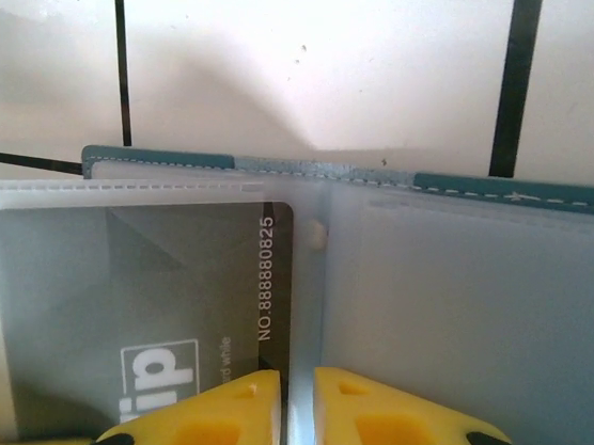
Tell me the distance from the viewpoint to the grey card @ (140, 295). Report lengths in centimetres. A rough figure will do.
Depth: 8 cm.

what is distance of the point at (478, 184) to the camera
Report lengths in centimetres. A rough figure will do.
7 cm from the camera.

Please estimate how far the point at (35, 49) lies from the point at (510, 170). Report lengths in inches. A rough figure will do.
Approximately 6 in.

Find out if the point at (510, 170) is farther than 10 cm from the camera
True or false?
False.

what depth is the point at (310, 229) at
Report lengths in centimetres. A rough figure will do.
About 8 cm.

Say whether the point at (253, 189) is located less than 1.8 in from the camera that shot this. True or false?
False.

